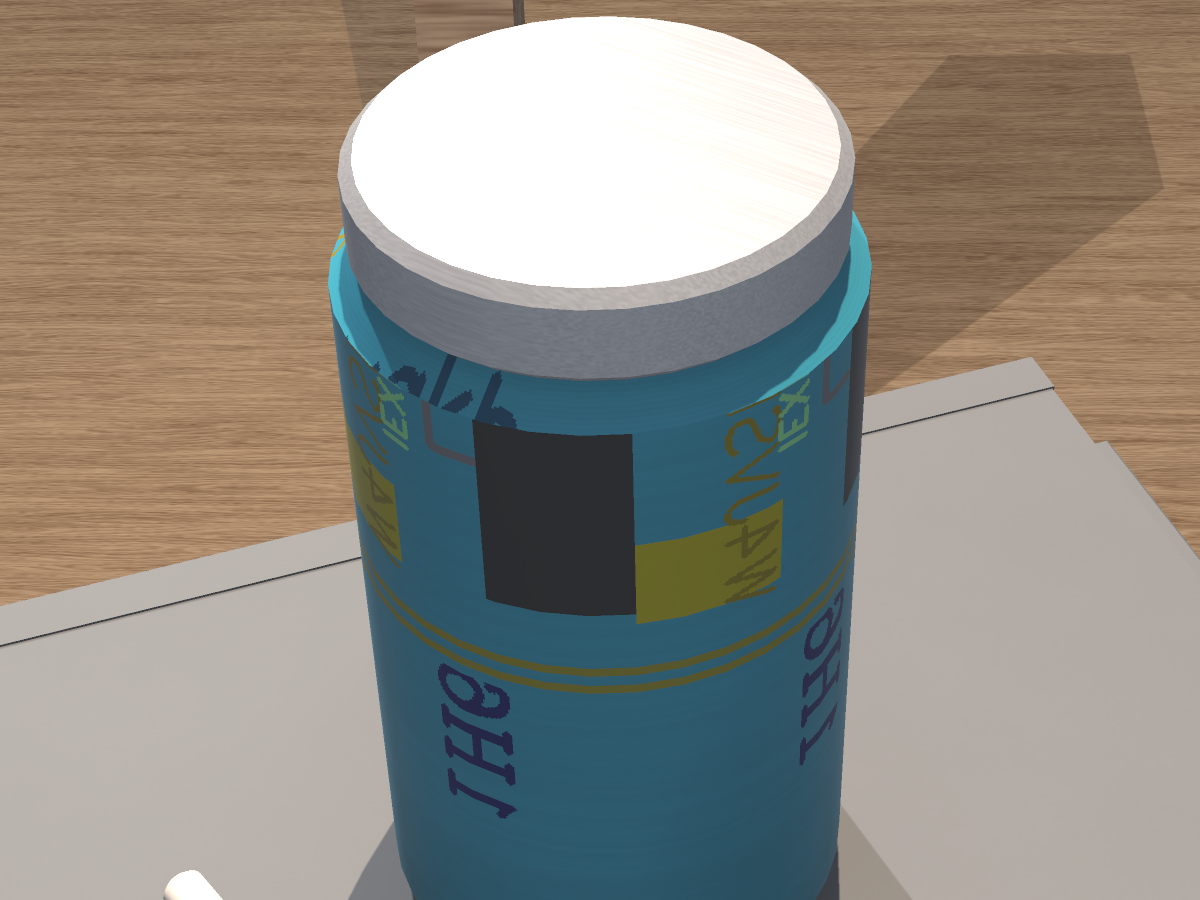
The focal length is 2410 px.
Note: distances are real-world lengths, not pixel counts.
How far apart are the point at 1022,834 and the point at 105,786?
0.163 m

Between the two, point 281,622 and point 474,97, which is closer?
point 474,97

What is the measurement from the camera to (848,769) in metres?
0.433

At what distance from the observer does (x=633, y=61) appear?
0.344m

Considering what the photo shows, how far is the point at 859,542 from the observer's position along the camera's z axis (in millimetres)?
478

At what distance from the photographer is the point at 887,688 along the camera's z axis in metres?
0.448

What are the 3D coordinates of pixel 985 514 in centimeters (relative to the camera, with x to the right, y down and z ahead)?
(7.7, 1.3, 48.4)

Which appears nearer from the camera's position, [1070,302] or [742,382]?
[742,382]

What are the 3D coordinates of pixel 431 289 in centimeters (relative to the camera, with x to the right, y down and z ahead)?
(-2.2, -2.1, 31.0)

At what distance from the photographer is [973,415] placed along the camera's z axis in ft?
1.664

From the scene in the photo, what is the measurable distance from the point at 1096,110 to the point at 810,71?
1.195 feet

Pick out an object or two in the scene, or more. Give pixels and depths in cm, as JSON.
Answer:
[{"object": "jar", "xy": [606, 459], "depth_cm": 31.5}]

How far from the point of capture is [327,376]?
263.7 cm

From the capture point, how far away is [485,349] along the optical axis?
0.311m

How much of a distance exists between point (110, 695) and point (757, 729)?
0.148m

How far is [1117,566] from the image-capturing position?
0.471 m

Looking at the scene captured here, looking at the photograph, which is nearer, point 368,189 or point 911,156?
point 368,189

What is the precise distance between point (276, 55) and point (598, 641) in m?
2.897
